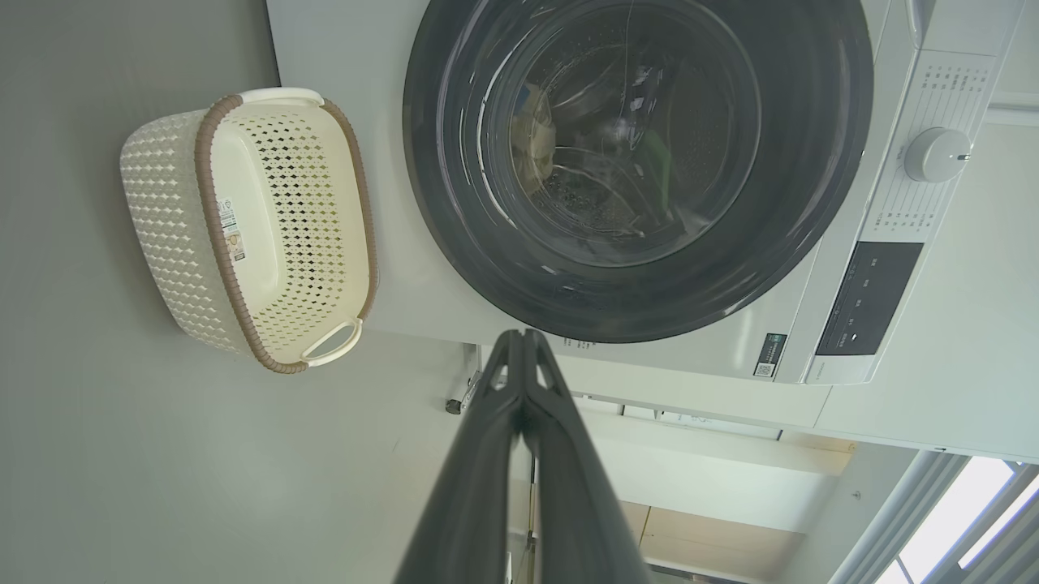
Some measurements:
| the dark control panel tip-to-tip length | 5.7 inches. |
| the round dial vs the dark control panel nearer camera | The round dial. |
